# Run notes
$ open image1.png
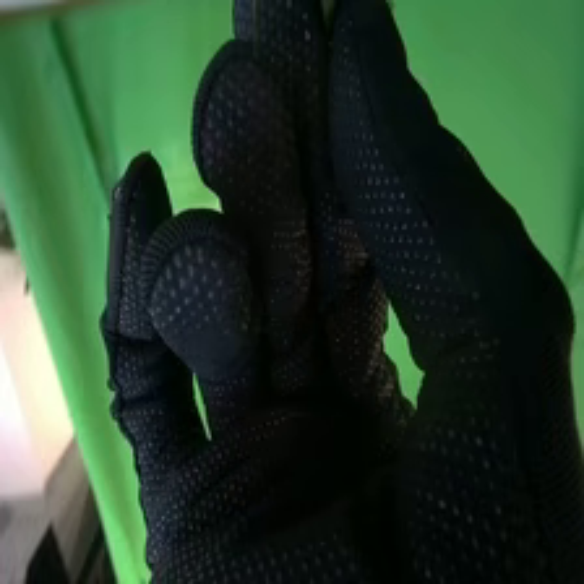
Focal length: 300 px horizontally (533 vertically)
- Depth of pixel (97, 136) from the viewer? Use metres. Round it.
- 0.74 meters.
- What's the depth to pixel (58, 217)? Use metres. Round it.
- 0.75 meters.
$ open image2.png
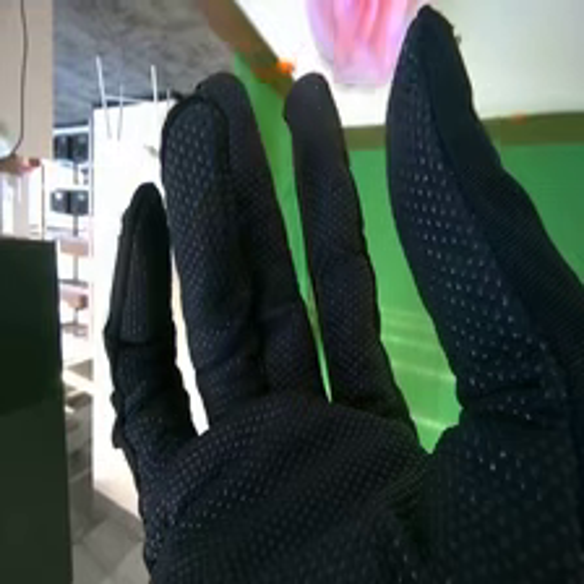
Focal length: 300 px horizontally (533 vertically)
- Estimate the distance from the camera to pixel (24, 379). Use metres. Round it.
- 0.49 meters.
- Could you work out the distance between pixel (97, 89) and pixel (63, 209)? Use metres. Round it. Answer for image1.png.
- 0.20 meters.
